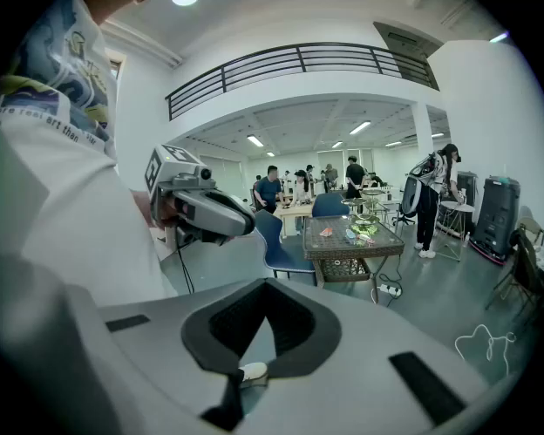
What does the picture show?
A fisheye view from a gripper shows a bright white room with a balcony, tables, blue chairs and several people, with another handheld device on the left.
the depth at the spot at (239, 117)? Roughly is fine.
The spot at (239, 117) has a depth from the camera of 2.5 m.
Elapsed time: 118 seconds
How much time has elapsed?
118 seconds
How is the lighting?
Bright, with ceiling lights on
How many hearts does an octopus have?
An octopus has three hearts.
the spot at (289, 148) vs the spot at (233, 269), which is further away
When the spot at (289, 148) and the spot at (233, 269) are compared by camera distance, the farther is the spot at (289, 148).
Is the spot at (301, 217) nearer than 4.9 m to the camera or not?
yes
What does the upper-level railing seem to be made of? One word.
Metal
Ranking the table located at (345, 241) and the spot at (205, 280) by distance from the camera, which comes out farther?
Of the table located at (345, 241) and the spot at (205, 280), the one sitting further away is the spot at (205, 280).
